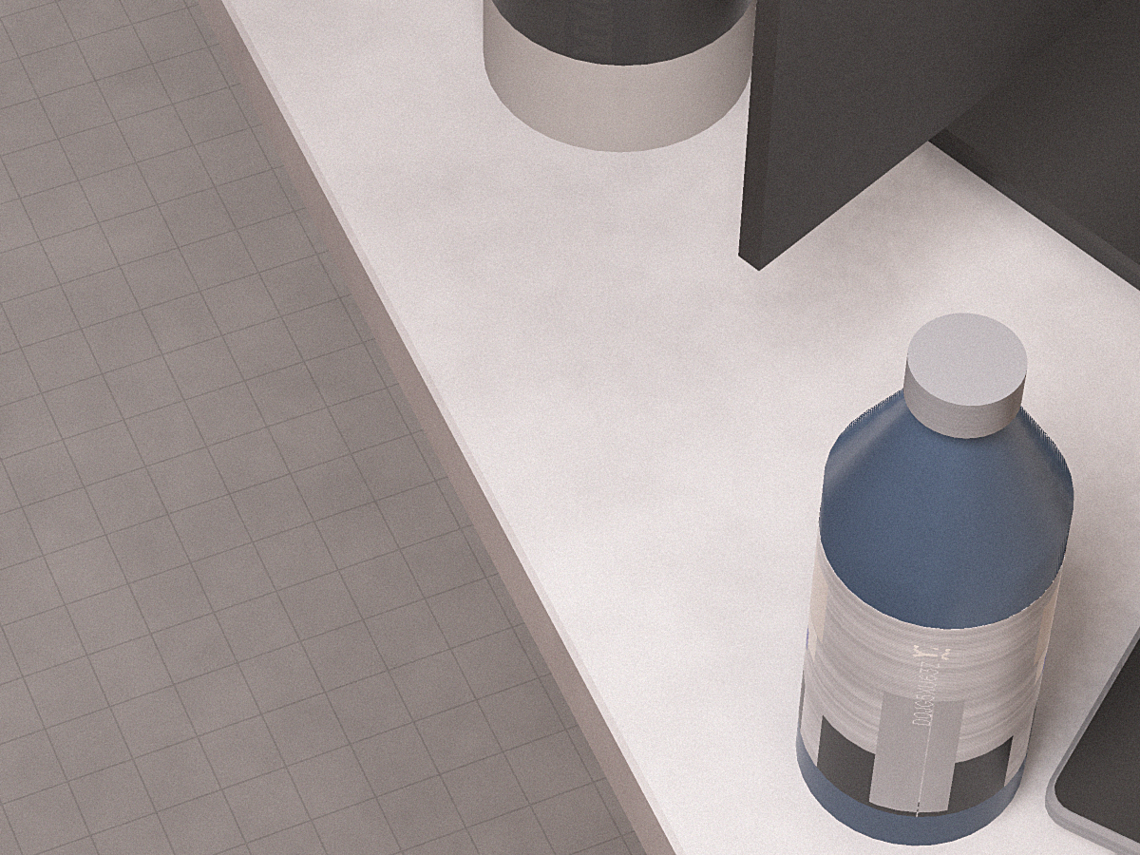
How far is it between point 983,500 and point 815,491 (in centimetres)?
18.3

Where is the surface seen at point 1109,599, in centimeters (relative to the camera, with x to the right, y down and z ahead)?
(15.8, 5.0, 115.4)

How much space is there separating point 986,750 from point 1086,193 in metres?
0.24

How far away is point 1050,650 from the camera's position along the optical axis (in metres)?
1.14

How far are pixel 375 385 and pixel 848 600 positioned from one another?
1133 mm

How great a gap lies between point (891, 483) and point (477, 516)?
0.729 ft

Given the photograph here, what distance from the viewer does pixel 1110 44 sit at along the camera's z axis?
1.28 metres

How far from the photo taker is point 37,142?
2.25 meters

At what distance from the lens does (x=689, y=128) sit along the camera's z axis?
126.2 cm

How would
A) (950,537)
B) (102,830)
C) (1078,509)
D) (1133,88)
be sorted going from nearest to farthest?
(950,537) < (1078,509) < (1133,88) < (102,830)

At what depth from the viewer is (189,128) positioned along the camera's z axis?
2.26 meters

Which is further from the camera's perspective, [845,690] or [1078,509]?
[1078,509]

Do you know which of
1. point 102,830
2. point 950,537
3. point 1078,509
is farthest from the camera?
point 102,830

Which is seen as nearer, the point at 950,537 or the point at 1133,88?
the point at 950,537

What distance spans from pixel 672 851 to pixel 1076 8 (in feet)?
0.90

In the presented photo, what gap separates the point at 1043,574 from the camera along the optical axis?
101.8cm

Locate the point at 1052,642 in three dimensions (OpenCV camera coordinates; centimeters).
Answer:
(14.0, 6.2, 114.5)

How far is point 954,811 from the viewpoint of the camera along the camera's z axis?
42.89 inches

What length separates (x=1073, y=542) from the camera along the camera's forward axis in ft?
3.83

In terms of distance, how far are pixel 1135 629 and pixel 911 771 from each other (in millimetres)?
110

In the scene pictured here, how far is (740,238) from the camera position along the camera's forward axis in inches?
43.18

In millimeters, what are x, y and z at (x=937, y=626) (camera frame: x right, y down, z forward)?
(95, 51, 1019)

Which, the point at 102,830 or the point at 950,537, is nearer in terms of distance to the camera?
the point at 950,537
